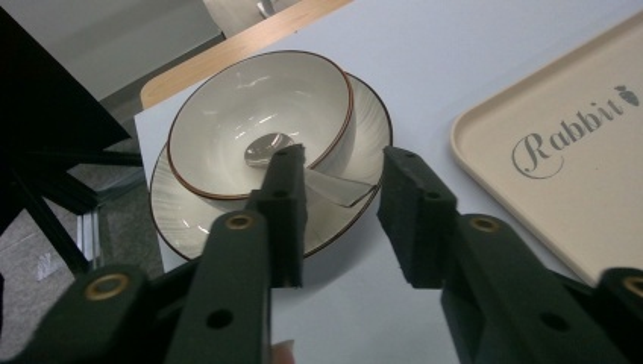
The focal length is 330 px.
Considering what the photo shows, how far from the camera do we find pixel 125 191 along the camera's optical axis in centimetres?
123.6

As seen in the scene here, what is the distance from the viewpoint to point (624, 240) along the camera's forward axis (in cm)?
17.4

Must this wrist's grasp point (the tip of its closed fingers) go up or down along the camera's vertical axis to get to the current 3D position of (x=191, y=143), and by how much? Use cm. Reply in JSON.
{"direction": "up", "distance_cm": 2.0}

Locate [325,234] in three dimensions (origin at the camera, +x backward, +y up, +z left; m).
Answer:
(-0.191, -0.030, -0.002)

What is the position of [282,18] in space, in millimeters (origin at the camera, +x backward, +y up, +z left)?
(-434, 216, 51)

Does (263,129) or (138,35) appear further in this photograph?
(138,35)

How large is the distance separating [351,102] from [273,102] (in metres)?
0.075

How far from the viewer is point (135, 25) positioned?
4.574ft

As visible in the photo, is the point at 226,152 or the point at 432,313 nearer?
the point at 432,313

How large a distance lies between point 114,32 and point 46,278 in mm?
991

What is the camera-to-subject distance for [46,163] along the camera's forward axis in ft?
3.472

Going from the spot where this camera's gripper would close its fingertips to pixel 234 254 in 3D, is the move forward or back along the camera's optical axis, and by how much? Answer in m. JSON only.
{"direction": "back", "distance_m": 0.040}

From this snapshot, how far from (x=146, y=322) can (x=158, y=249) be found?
1130 mm

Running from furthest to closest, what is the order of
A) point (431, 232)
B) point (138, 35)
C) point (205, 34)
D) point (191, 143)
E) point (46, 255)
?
point (205, 34) > point (138, 35) > point (46, 255) > point (191, 143) > point (431, 232)

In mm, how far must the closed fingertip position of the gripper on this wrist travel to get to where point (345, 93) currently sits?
96

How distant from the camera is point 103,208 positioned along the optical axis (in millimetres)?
1215

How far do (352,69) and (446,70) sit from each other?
0.274 ft

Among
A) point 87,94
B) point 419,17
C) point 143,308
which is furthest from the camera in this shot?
point 87,94

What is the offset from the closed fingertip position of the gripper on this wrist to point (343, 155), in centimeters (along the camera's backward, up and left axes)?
(-7.3, 1.0, -0.7)

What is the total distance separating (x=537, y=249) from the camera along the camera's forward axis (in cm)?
18.3

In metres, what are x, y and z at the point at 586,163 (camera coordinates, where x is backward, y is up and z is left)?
(-0.202, 0.012, -0.164)

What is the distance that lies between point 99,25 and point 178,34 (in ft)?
1.005

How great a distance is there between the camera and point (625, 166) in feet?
0.642

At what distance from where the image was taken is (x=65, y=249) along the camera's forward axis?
3.422ft

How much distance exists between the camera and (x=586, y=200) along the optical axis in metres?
0.190

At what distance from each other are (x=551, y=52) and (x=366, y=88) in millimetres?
156

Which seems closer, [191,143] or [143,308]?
[143,308]
